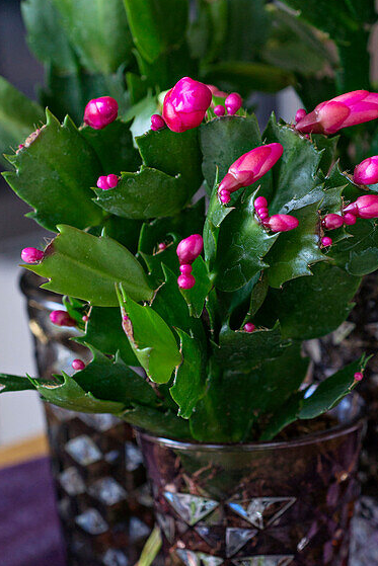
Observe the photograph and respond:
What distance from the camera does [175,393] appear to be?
46 cm

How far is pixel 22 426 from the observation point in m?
1.82

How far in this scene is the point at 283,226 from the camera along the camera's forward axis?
0.41 metres

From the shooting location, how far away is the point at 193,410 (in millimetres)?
486

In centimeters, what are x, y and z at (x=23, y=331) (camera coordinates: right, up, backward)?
(-24, -7, -187)

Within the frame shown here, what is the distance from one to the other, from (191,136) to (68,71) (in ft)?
0.49

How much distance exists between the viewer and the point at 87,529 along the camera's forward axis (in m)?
0.64

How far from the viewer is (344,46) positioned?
1.84 feet

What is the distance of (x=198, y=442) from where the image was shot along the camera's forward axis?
496 millimetres

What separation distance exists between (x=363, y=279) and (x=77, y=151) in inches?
6.0

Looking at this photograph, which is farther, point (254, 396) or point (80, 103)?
point (80, 103)

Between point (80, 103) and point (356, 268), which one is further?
point (80, 103)

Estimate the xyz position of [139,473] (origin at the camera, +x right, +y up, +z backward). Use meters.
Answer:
(-0.02, -0.09, -0.62)

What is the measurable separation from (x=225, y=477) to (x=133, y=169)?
13 cm

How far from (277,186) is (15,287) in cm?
151

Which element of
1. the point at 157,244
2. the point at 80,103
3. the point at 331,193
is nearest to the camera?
the point at 331,193

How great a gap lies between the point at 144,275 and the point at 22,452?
1.37ft

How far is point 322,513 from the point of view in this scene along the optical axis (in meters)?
0.52

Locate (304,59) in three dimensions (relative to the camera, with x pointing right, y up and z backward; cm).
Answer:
(5, 11, -59)

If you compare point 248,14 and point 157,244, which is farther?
point 248,14

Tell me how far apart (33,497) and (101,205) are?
0.36 m

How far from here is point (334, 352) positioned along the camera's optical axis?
577 millimetres

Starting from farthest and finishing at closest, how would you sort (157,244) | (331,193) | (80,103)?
(80,103) → (157,244) → (331,193)
